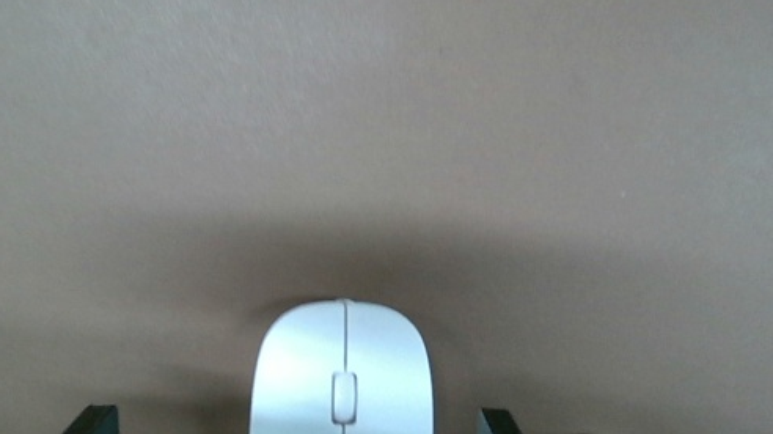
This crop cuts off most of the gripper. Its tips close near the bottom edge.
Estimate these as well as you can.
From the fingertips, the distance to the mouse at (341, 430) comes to 0.03 m.
